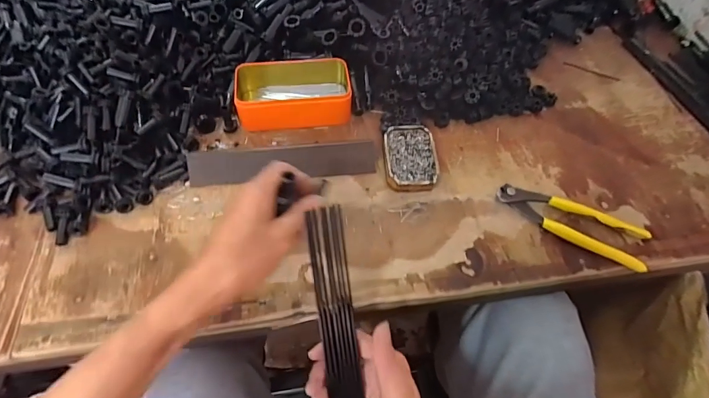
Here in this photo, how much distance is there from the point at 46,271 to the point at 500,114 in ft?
1.833

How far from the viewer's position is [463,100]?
50.7 cm

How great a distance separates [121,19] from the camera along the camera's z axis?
1.650ft

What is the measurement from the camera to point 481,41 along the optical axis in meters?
0.537

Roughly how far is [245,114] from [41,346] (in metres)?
0.319

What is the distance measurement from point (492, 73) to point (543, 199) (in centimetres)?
18.9

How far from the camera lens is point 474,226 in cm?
44.8

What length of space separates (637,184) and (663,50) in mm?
269

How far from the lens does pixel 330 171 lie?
1.574 ft

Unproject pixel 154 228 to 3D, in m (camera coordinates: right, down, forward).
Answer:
(-0.218, 0.033, 0.431)

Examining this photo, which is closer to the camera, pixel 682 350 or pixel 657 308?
pixel 682 350

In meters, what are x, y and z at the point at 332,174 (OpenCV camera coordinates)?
(-0.027, -0.029, 0.475)

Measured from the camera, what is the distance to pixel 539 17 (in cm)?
59.7

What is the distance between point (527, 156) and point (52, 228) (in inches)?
21.62

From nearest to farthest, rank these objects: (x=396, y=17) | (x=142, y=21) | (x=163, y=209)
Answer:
(x=163, y=209)
(x=142, y=21)
(x=396, y=17)

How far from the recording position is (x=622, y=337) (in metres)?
0.542

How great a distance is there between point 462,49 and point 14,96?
548 mm

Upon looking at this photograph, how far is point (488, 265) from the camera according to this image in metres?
0.421

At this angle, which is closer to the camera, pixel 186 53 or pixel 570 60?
pixel 186 53

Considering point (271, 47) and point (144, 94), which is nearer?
point (144, 94)

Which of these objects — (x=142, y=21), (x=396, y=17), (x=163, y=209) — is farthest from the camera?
(x=396, y=17)

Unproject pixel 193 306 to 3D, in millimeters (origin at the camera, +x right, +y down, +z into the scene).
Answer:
(-105, 71, 260)

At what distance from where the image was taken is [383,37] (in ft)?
1.798
